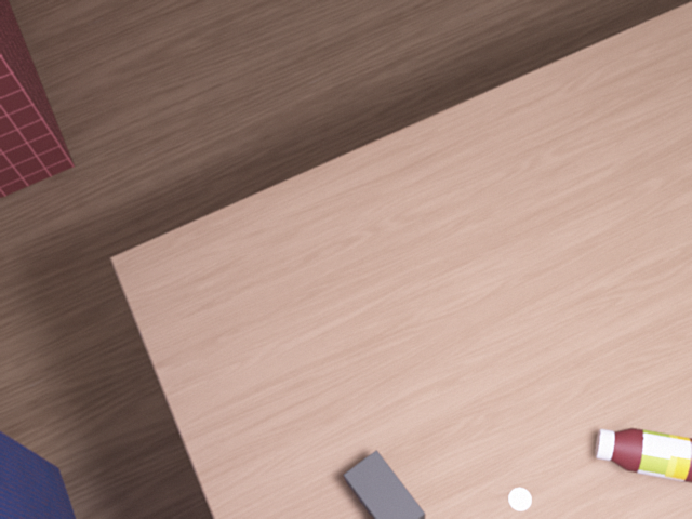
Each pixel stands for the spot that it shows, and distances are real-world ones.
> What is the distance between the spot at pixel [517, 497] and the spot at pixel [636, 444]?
About 13.1 centimeters.
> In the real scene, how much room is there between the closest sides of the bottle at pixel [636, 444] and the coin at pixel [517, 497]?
About 7.7 centimeters.
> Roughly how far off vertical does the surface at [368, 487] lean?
About 90°.
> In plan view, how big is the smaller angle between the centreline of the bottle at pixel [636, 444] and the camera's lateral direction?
About 12°.
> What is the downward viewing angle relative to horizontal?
About 65°.
